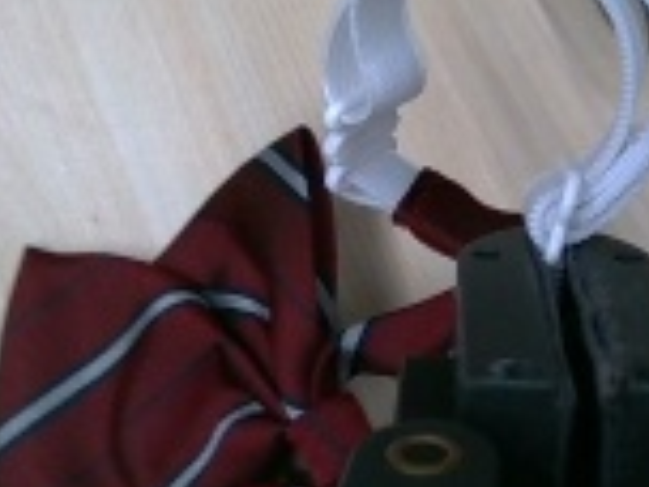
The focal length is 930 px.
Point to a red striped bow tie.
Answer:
[172, 365]

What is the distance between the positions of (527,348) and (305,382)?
133 mm

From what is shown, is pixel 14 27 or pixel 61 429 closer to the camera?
pixel 61 429

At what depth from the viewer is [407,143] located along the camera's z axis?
229mm

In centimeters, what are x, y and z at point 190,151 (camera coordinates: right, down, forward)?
(-3.3, -2.3, 23.8)

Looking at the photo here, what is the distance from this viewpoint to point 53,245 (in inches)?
9.52

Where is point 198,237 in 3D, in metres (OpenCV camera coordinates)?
(-0.028, -0.002, 0.221)

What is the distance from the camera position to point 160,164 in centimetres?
23.9

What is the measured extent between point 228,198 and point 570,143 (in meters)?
0.08

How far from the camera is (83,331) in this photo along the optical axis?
229 millimetres

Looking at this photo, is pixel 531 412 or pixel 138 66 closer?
pixel 531 412

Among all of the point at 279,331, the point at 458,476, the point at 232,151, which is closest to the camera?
the point at 458,476

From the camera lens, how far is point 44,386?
9.01 inches

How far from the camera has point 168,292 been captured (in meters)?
0.22

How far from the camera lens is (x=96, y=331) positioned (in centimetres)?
22.8

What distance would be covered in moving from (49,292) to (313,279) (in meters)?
0.07

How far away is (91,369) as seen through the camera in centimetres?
22.6

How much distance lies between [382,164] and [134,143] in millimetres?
97
